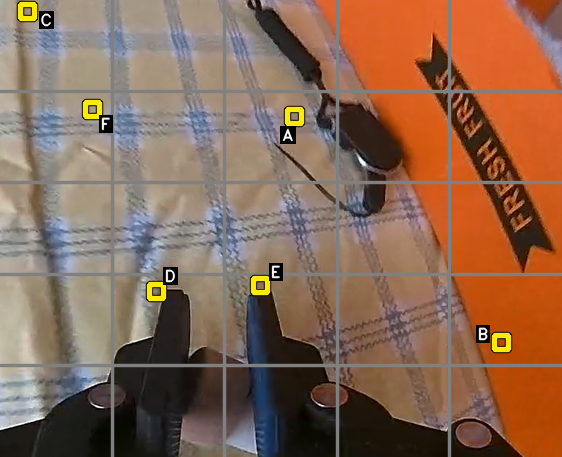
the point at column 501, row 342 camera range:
16.5 centimeters
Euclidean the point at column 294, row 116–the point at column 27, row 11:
12.3 centimeters
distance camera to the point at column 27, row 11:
16.0 centimeters
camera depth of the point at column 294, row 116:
19.4 centimeters
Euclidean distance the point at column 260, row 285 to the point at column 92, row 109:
8.5 centimeters
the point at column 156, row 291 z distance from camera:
13.5 centimeters
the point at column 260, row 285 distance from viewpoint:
15.1 centimeters
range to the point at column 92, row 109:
15.4 centimeters
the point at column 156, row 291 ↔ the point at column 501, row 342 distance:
12.9 centimeters
